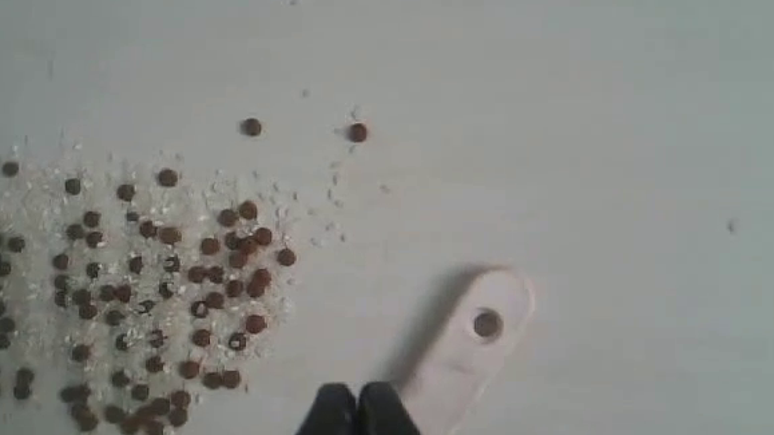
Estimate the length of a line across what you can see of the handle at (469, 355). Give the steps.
Actual size ≈ 2.6 cm
Edge pixels: (437, 333), (494, 373)
Size in the image = √((494 − 437)² + (373 − 333)²) = 70 px
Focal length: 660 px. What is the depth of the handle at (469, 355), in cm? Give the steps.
Distance = focal length × actual size / size in the image = 660 × 2.6 / 70 = 24.5 cm
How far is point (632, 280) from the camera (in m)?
0.245
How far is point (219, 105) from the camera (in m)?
0.301
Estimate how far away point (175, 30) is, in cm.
31.1
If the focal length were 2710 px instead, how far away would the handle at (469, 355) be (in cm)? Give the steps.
Distance = focal length × actual size / size in the image = 2710 × 2.6 / 70 = 100.7 cm
